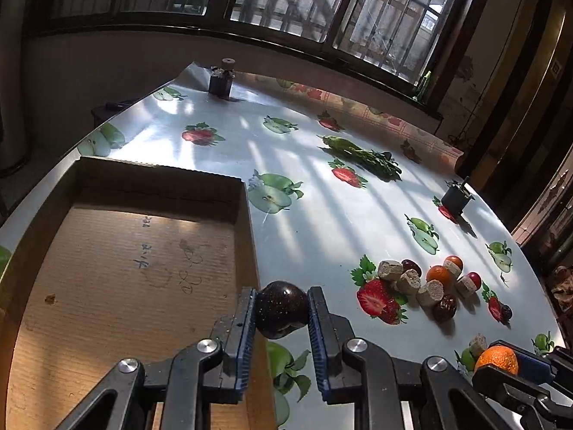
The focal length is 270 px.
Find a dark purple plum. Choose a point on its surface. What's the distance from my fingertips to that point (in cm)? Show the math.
Where the fingertips would meet: pixel (281, 294), depth ≈ 13.1 cm
Dark purple plum: pixel (281, 308), depth ≈ 11.1 cm
Ahead = object depth − fingertip depth = 11.1 − 13.1 = -2.0 cm
Right of the fingertips ≈ 0.0 cm
Down from the fingertips ≈ 0.2 cm
Total distance = √(ahead² + right² + down²) = √((-2.0)² + 0.0² + 0.2²) = 2.0 cm
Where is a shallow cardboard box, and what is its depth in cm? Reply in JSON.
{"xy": [118, 262], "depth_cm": 20.6}
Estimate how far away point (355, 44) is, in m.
1.158
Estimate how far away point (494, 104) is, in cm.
108.3
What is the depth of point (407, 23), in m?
1.028
